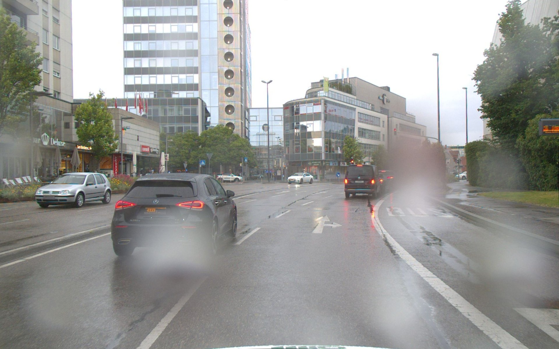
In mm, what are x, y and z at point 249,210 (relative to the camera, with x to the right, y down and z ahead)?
(-1242, 1358, 17034)

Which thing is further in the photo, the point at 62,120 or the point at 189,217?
the point at 62,120

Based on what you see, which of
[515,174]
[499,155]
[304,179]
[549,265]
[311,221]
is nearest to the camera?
[549,265]

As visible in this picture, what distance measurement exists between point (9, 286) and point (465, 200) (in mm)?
19132

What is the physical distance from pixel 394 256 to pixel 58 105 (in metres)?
43.9

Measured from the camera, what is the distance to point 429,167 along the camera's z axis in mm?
33992

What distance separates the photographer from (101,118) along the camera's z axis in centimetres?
4418

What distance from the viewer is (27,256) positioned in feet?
27.3

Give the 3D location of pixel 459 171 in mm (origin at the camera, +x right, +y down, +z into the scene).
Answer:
(24971, -52, 66769)

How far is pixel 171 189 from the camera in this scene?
7469 millimetres

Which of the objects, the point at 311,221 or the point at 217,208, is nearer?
the point at 217,208

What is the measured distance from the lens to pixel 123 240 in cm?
735

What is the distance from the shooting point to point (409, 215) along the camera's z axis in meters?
15.6

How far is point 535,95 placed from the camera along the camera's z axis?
30332 mm

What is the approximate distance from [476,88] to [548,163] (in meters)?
7.04

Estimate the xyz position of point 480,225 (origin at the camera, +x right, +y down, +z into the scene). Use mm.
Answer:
(5413, 1423, 12928)

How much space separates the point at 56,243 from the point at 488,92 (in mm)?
29048

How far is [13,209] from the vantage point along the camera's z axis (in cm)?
1854

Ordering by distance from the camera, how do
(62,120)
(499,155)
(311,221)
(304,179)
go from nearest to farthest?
(311,221) → (499,155) → (62,120) → (304,179)

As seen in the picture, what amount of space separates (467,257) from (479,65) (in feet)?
94.0

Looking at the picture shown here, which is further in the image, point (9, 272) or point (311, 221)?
point (311, 221)

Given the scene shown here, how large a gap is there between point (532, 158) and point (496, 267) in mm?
25600

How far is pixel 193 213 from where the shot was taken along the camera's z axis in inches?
292
